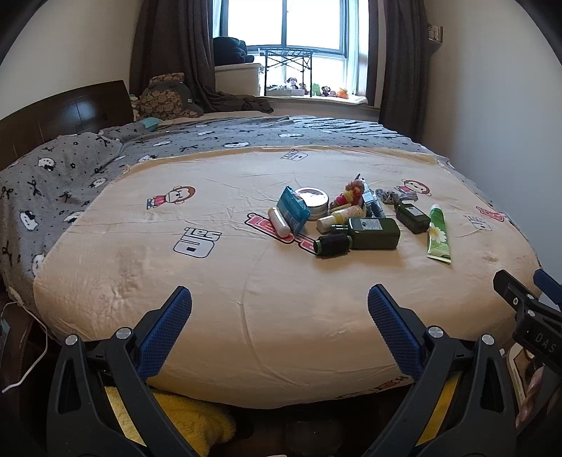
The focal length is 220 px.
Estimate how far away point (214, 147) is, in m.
0.71
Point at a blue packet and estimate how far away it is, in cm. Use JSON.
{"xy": [293, 208], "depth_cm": 32.8}
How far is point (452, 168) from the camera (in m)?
0.64
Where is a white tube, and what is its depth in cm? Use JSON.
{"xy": [279, 226], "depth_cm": 32.2}
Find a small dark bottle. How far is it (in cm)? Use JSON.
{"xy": [413, 217], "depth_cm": 33.1}
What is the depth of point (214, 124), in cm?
109.6
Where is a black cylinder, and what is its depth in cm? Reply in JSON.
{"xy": [332, 244], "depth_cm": 28.6}
